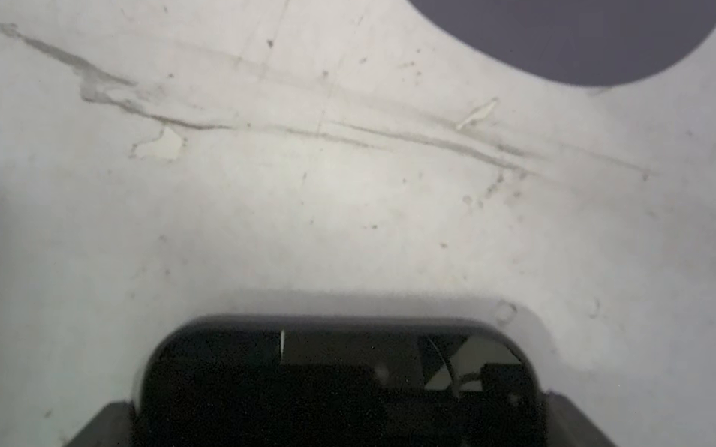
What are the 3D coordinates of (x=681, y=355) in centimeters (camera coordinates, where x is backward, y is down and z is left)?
(-10.7, 2.3, -6.3)

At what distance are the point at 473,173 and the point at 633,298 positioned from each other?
1.51 inches

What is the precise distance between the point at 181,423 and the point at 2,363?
0.134ft

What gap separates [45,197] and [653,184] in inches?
4.90

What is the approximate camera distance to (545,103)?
0.343 ft

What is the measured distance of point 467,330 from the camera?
97 millimetres

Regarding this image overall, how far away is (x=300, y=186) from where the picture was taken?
0.103 meters

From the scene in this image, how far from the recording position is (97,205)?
102mm

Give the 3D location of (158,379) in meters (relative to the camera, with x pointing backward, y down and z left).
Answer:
(-0.094, 0.025, 0.036)

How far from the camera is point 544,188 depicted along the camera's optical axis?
0.345ft

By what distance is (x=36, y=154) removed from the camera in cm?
10.1

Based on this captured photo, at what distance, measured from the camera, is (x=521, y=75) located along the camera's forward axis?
0.104 m

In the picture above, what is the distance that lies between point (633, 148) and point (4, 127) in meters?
0.131

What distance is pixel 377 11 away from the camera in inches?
4.04

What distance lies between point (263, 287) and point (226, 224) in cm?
1.4

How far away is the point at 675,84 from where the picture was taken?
0.105m

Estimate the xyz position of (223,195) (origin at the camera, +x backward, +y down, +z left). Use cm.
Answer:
(-10.3, -0.6, 2.8)

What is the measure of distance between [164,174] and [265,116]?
24 mm
